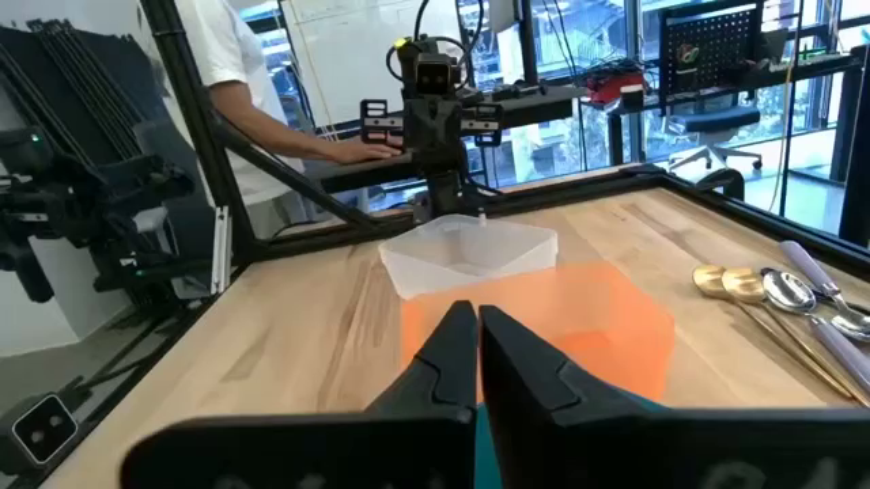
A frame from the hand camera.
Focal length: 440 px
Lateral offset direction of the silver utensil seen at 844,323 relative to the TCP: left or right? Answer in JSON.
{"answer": "right"}
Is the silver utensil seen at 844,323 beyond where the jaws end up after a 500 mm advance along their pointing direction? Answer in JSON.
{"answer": false}
